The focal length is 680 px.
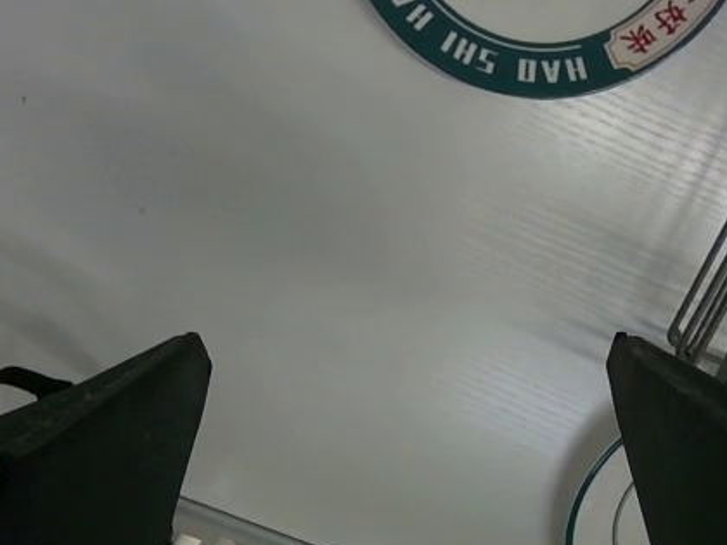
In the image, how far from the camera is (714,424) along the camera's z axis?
0.089 m

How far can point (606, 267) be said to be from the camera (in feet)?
1.059

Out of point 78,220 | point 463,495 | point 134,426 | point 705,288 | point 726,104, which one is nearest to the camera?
point 134,426

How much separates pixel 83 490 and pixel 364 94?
0.243m

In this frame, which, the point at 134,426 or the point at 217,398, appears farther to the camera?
the point at 217,398

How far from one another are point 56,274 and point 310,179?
137 millimetres

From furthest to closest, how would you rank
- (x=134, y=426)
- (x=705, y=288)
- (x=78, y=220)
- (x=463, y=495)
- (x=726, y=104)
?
(x=463, y=495) > (x=78, y=220) > (x=705, y=288) > (x=726, y=104) > (x=134, y=426)

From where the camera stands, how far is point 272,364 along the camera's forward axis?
0.355m

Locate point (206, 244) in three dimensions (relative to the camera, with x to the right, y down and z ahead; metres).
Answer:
(-0.075, -0.014, 0.340)

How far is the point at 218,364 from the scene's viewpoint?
1.173ft

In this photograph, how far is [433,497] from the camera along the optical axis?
0.367 m

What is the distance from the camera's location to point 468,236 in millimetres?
326

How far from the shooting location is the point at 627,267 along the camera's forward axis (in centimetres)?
32.2

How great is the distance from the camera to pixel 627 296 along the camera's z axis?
1.069 ft

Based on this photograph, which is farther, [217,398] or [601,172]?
[217,398]

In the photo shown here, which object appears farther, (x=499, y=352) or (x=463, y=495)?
(x=463, y=495)

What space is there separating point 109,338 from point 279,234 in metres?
0.105

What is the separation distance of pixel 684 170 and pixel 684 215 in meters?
0.022

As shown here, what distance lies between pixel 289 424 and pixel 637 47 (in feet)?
0.823

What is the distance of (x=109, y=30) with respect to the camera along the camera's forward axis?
1.038 feet

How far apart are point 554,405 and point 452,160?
139 mm

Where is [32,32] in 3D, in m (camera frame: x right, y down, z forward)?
(-0.149, -0.109, 0.320)

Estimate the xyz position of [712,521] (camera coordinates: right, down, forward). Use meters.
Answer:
(0.049, 0.035, 0.090)
